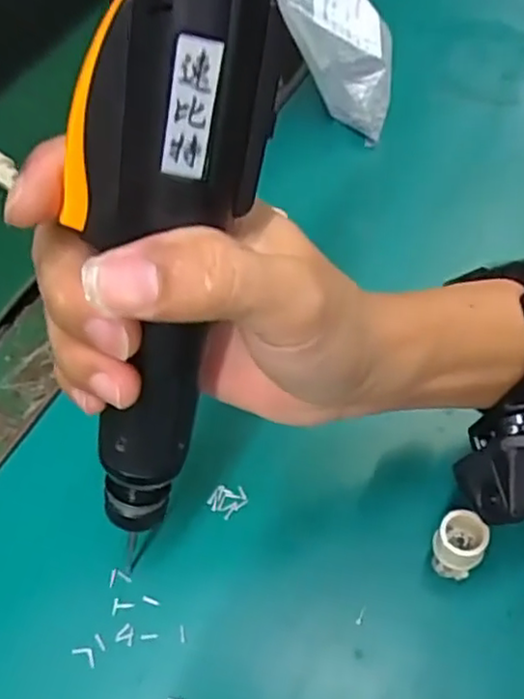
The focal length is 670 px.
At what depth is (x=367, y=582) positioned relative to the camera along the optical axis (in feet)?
0.959

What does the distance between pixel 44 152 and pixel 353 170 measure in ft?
1.239

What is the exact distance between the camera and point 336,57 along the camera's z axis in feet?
1.452

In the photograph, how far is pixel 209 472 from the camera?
0.323m

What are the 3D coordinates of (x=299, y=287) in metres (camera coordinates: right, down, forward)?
(0.010, -0.016, 0.183)

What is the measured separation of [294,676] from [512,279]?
181 millimetres

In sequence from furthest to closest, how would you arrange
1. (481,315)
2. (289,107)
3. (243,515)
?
(289,107) > (243,515) > (481,315)

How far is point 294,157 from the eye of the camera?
518 millimetres

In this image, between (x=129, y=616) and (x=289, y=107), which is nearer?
(x=129, y=616)

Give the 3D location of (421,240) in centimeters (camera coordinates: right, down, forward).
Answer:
(13.4, -9.0, 57.9)

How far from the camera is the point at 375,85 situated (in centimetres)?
45.5

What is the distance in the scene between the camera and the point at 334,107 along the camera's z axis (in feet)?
1.545

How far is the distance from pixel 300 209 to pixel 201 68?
40.8 cm

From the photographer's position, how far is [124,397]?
7.68 inches

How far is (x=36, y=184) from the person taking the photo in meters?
0.175

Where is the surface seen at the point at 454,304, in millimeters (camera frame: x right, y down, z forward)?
(67, -15, 238)

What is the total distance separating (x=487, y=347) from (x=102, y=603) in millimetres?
193

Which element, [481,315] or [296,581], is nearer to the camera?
[481,315]

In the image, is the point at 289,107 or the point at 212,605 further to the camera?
the point at 289,107

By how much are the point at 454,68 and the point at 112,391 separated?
0.424m

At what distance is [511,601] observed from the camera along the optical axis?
0.281 metres

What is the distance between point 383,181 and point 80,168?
1.293 feet

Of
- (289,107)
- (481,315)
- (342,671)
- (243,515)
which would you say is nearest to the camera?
(481,315)
